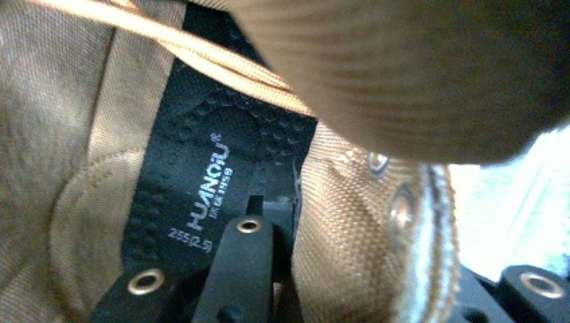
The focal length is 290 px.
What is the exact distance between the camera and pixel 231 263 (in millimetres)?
64

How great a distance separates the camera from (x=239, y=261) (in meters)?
0.064

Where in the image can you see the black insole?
(203, 176)

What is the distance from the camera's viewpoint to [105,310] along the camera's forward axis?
0.054 meters

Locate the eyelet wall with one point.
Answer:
[356, 222]
